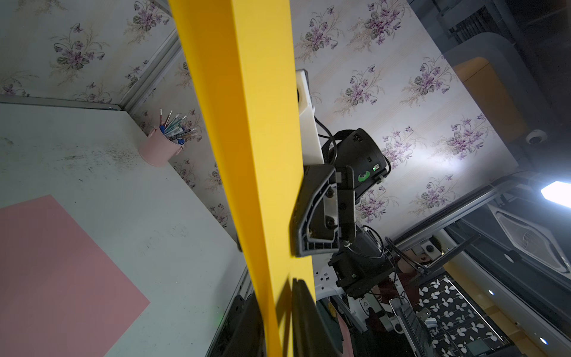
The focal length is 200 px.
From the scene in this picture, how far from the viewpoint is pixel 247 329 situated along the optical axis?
0.066m

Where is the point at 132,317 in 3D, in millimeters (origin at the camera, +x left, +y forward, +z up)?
(303, 405, -269)

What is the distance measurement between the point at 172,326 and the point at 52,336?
19.6cm

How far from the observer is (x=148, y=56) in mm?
692

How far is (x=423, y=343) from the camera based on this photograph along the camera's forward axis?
63.2cm

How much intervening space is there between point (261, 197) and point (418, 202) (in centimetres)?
82.8

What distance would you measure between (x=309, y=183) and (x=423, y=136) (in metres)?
0.723

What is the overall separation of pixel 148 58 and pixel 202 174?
0.422m

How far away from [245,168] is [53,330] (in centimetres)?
49.0

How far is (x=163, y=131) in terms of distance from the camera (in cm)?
66.1

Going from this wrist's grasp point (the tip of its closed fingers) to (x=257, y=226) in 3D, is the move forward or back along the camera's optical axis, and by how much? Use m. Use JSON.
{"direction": "back", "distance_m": 0.021}

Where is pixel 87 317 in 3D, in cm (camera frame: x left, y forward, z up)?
(34.6, 35.5, -23.6)

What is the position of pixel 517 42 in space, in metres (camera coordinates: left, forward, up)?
(-1.923, 1.630, 1.016)

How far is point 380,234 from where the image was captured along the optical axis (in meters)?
0.771

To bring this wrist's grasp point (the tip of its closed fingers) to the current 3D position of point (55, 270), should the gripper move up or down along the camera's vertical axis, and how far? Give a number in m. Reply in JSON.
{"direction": "down", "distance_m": 0.108}

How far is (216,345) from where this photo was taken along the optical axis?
502 millimetres

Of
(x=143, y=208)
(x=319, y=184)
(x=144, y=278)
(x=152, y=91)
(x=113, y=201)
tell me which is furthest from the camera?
(x=152, y=91)

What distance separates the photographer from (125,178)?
0.578 metres

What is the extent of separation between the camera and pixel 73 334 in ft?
1.084

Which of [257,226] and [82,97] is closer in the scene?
[257,226]

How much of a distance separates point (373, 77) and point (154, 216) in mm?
800

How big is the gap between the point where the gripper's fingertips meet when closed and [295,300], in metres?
0.016

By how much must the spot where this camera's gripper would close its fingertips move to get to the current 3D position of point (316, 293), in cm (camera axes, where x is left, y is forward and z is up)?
(-8.8, 41.0, -22.7)

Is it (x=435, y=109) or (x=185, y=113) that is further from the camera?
(x=185, y=113)

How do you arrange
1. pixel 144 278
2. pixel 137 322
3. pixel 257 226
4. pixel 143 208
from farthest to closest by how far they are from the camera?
1. pixel 143 208
2. pixel 144 278
3. pixel 137 322
4. pixel 257 226

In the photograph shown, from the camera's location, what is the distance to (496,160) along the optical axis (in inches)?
25.80

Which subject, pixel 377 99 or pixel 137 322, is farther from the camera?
pixel 377 99
